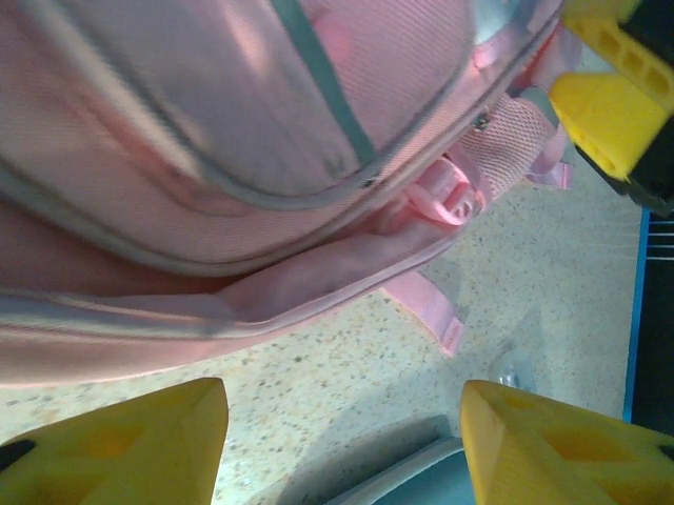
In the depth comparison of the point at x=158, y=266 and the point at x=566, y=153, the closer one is the point at x=158, y=266.
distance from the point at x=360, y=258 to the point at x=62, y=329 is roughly 104 mm
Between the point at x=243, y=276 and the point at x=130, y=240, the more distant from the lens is the point at x=243, y=276.
